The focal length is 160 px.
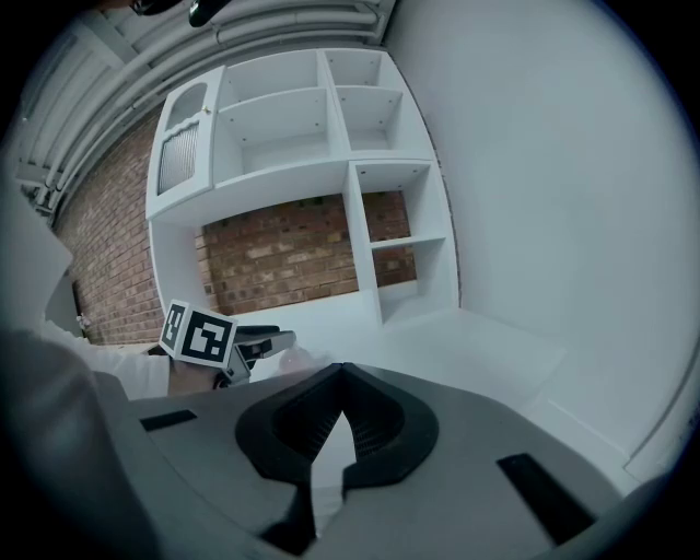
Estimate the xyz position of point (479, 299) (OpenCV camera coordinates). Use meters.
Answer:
(0.416, 0.059, 0.447)

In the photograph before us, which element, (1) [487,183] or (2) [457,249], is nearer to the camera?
(1) [487,183]

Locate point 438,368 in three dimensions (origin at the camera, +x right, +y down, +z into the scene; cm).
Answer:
(16.8, 16.5, 26.9)

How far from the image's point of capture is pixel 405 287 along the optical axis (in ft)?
2.347

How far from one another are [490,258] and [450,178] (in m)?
0.283

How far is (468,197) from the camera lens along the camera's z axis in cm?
41.3

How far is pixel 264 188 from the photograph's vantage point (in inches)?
18.05

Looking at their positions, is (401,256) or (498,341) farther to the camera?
(401,256)

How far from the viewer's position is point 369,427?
74 mm

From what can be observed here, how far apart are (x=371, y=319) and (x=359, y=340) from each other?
0.391 feet

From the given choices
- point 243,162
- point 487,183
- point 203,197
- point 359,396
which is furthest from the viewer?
point 243,162

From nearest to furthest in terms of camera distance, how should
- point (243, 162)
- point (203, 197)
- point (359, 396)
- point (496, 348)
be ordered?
point (359, 396) < point (496, 348) < point (203, 197) < point (243, 162)

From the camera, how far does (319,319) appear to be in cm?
63.8

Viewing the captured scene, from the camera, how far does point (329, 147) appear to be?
0.548 m

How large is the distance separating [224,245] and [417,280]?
0.896 meters

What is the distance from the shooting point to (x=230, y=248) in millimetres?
665

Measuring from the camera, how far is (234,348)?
0.175 meters

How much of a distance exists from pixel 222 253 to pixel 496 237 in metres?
1.050

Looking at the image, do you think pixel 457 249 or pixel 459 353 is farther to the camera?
pixel 457 249

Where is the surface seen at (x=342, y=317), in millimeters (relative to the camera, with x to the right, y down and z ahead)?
(-24, 142, 625)

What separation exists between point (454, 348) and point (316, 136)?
36.01 inches

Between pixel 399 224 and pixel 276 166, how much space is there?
57.5 centimetres

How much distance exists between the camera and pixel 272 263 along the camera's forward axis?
70.2cm
